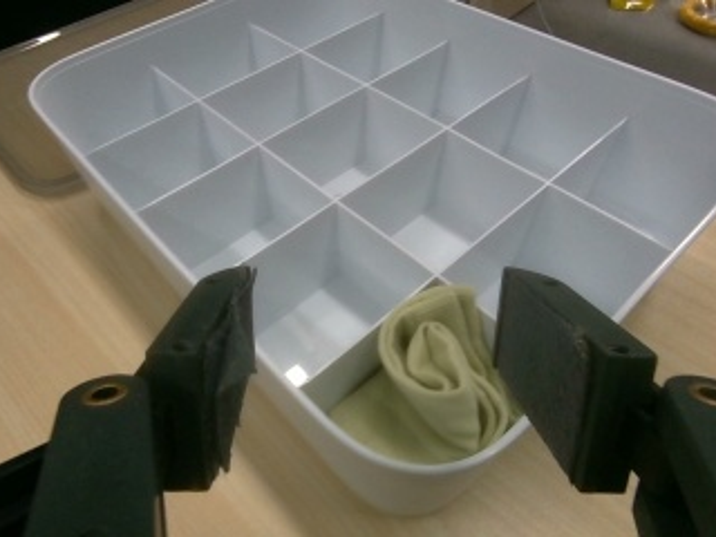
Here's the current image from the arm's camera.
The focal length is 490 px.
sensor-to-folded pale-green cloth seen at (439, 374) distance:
17.0 cm
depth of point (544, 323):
8.6 cm
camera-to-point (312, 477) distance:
20.5 cm
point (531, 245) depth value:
26.0 cm
